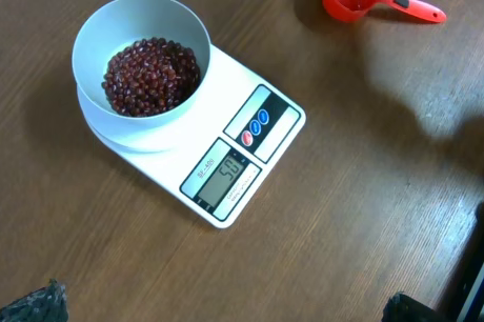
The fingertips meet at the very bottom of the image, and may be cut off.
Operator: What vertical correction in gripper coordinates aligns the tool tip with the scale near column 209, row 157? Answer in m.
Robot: 0.049 m down
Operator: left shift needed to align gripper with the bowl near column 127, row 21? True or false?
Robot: true
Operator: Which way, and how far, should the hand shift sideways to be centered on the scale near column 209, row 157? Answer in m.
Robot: 0.020 m to the left
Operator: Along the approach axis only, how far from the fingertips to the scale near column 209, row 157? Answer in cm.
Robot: 25.2 cm
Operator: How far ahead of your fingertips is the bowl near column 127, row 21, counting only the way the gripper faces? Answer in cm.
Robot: 28.9 cm
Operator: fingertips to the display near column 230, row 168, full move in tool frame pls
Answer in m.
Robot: 0.001 m to the right, then 0.060 m down, then 0.248 m forward
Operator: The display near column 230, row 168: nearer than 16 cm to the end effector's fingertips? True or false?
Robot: false
